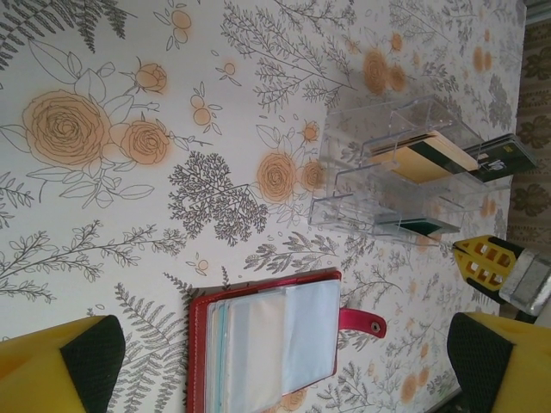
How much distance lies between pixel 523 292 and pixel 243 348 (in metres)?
0.198

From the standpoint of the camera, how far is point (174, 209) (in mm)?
219

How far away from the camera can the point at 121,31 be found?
191 millimetres

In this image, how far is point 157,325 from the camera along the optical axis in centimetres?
21.7

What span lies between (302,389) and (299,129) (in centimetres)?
23.7

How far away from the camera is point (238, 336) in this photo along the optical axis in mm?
246

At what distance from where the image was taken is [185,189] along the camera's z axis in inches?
8.79

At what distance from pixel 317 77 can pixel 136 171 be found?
0.178m

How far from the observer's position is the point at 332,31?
0.304 m

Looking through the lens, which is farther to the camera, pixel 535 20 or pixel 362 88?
pixel 535 20

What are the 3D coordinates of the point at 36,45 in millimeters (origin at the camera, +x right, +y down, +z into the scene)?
(-122, -81, 167)

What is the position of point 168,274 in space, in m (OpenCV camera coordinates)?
(-0.072, 0.045, 0.220)

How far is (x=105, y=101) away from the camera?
0.189 metres

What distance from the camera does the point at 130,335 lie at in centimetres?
20.6

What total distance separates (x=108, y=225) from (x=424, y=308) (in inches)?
16.32

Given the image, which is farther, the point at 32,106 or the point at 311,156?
the point at 311,156

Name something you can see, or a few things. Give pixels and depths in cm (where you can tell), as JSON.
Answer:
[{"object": "black card", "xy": [501, 157], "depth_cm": 31.2}, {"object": "teal card", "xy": [424, 228], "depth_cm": 35.1}, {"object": "tan-gold card", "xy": [421, 158], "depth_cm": 26.6}, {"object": "clear plastic slotted rack", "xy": [380, 164]}]

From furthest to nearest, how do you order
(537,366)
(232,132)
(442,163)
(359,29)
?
(359,29) → (442,163) → (232,132) → (537,366)
